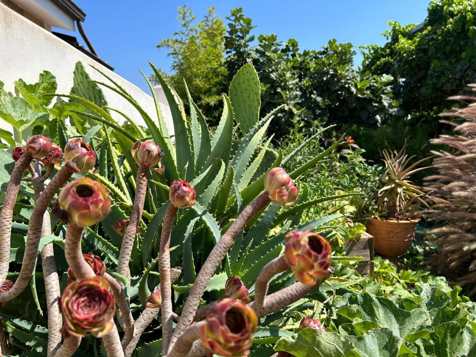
### I'm wondering how far the wooden crate at (361, 251) is from pixel (81, 207).
approx 209 centimeters

### Estimate the distance that separates pixel (459, 166) and the terracotta pot at (391, 236).
About 66 centimeters apart.

### What depth does the camera see the terracotta pot at (391, 236) at?
Somewhere near 329 centimeters.

### what is distance of pixel (81, 207) to the camera
Pixel (81, 207) sits about 94 centimeters away.

